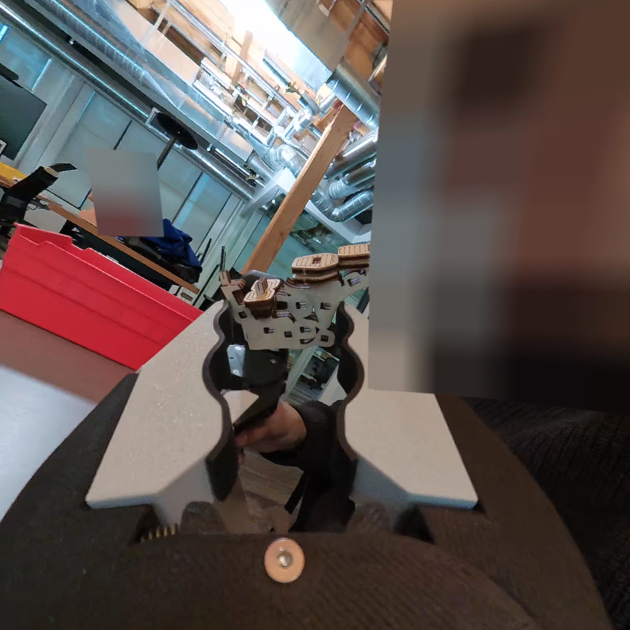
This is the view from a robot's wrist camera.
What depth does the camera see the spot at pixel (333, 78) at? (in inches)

Approximately 102.8 inches.

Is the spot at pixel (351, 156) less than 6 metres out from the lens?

Yes.

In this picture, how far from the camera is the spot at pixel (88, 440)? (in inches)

Approximately 2.7 inches.

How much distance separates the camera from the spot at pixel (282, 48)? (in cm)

Approximately 251.5 centimetres.

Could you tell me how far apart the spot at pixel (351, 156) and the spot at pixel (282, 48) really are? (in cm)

Approximately 93.5 centimetres.

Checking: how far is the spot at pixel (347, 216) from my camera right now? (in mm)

Approximately 4289 millimetres.

